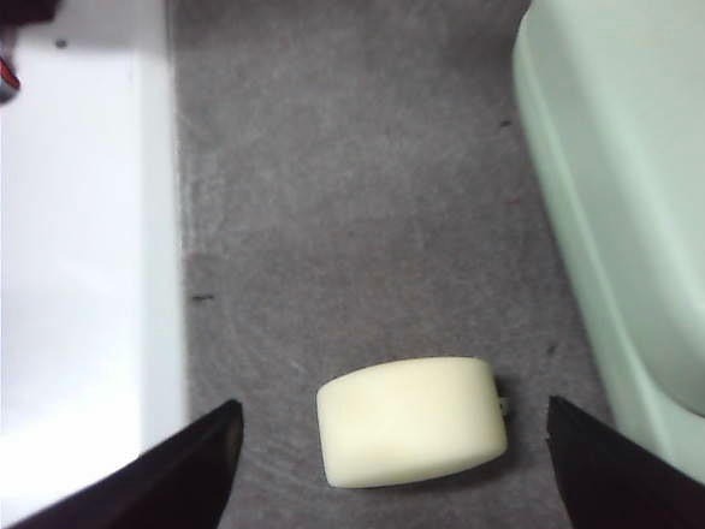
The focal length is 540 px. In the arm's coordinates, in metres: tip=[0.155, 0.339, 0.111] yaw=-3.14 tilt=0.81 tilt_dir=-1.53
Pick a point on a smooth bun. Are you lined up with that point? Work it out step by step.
Smooth bun: at (412, 421)
Where the gripper would land if lowered vertically: (401, 447)
Gap right in the picture ≈ 0.003 m
Gap up in the picture ≈ 0.008 m
Picture right, in the arm's axes = (cos(yaw), sin(yaw)) = (cos(-3.14), sin(-3.14)) = (-1.000, -0.002)
Picture up, in the arm's axes = (-sin(yaw), cos(yaw)) = (0.002, -1.000)
Move = gap right × picture right + gap up × picture up = 0.003 × (-1.000, -0.002) + 0.008 × (0.002, -1.000) = (-0.003, -0.008) m
Target = tip + move = (0.155, 0.339) + (-0.003, -0.008) = (0.152, 0.331) m
Distance to move = √((-0.003)² + (-0.008)²) = 0.009 m
Lined up (within 0.02 m)? 0.009 < 0.02, so yes
